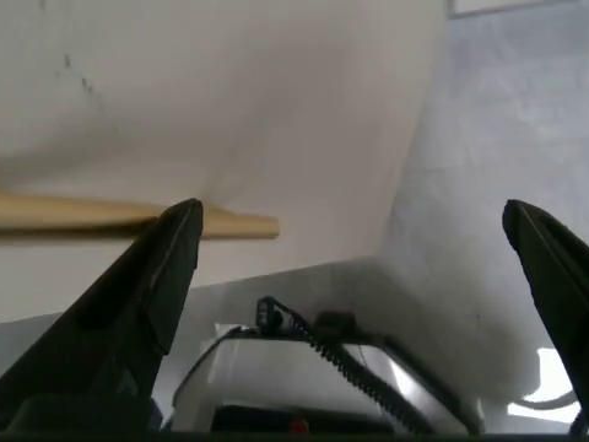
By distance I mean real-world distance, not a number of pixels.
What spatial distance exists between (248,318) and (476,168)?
52.1 centimetres

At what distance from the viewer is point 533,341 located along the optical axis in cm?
59.7

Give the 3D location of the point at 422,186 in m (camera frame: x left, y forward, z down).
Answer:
(-0.224, 0.682, -0.061)

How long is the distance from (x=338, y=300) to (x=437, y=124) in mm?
361

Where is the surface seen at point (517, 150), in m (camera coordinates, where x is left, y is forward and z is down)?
(-0.361, 0.620, -0.114)

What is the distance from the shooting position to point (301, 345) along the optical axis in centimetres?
52.2

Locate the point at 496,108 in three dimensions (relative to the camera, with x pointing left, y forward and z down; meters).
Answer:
(-0.336, 0.639, -0.187)

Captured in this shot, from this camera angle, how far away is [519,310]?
60.7 centimetres

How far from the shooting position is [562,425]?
57.8 centimetres

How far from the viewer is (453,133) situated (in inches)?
26.16

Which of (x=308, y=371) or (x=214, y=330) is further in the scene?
(x=214, y=330)

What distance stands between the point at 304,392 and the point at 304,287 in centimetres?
27.3

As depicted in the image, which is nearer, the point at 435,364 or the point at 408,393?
the point at 408,393

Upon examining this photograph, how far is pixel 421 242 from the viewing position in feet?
2.228

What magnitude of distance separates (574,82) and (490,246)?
295 mm

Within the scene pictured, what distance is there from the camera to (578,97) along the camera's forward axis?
597 millimetres

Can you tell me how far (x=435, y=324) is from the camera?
664 millimetres

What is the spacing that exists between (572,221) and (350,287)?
0.377 m

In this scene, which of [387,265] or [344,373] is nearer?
[344,373]

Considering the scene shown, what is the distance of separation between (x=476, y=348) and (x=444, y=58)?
0.497m

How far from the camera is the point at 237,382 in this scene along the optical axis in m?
0.555
